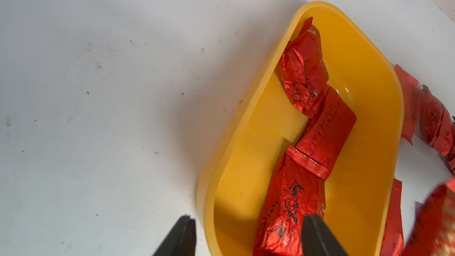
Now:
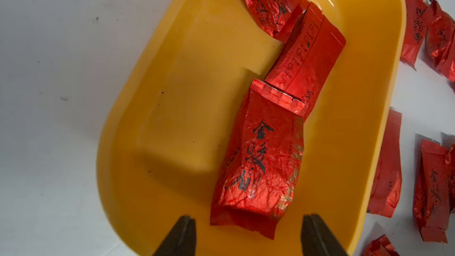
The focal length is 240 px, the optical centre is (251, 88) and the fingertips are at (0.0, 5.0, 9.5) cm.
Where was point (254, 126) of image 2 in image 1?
[289, 185]
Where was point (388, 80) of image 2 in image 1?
[391, 152]
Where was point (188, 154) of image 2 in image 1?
[236, 203]
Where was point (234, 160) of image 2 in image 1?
[273, 212]
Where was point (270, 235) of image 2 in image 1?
out of view
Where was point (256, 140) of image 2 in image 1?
[291, 196]
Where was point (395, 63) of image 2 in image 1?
[396, 138]
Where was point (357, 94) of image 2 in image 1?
[367, 163]
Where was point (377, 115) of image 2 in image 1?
[384, 182]
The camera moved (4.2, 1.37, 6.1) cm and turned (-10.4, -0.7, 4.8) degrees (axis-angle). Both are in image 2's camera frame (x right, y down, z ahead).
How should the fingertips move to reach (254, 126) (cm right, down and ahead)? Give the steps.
Same point in image 1: (289, 185)
Lens distortion: small
With the camera's turn undone = (289, 185) rotated by (10.4, 0.7, -4.8) degrees = (296, 134)
Disparity in x = 296 - 254 = 42 px
Pixels from centre = 296 - 251 = 45 px
Depth = (focal length · move right - pixels from centre · move ahead) / disparity = (240 · 4.2 - 45 · 6.1) / 42 = (1008 - 274.5) / 42 = 733.5 / 42 = 17.5 cm
Right of the camera ≈ 0.2 cm
Down from the camera ≈ 2.6 cm
Offset = (right, down, depth) - fingertips = (0.2, 2.6, 17.5) - (0.0, 5.0, 9.5) = (0.2, -2.4, 8.0) cm
Between the fingers? no
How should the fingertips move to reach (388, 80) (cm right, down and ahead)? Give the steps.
Same point in image 1: (391, 152)
Lens distortion: small, but non-square pixels can throw off triangulation
Estimated depth ≈ 18.4 cm
Right of the camera = (x - centre x) · depth / focal length = (388 - 251) · 18.4 / 240 = 10.5 cm
Down from the camera = (y - centre y) · depth / focal length = (80 - 88) · 18.4 / 240 = -0.6 cm
Offset = (right, down, depth) - fingertips = (10.5, -0.6, 18.4) - (0.0, 5.0, 9.5) = (10.5, -5.6, 8.9) cm
Between the fingers? no
